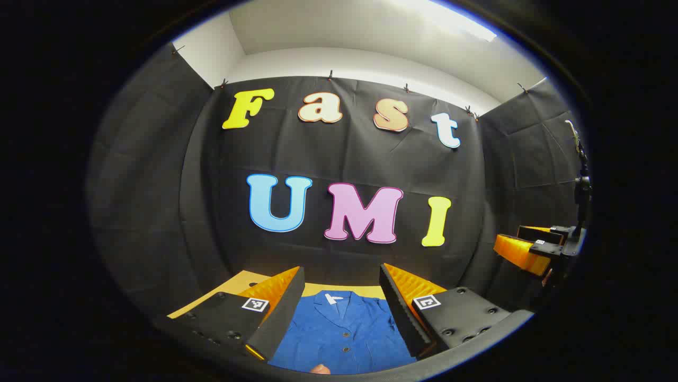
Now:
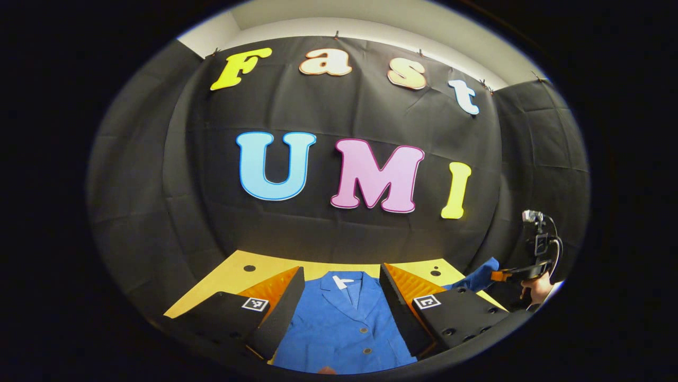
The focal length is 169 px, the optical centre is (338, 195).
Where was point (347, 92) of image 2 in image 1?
[338, 138]
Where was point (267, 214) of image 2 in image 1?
[271, 242]
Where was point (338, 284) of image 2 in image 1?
[329, 300]
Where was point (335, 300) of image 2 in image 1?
[325, 311]
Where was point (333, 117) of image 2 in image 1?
[326, 162]
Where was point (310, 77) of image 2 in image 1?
[307, 124]
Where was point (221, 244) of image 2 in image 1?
[229, 265]
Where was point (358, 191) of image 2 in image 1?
[347, 226]
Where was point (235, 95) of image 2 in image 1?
[244, 136]
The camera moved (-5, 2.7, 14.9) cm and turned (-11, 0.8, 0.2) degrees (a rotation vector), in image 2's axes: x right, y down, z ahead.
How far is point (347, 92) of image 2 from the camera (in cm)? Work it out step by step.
In image 1: (338, 138)
Lens distortion: too large to triangulate
Depth ≈ 57.6 cm
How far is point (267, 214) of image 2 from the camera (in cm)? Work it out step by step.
In image 1: (271, 242)
Lens distortion: too large to triangulate
Depth ≈ 68.0 cm
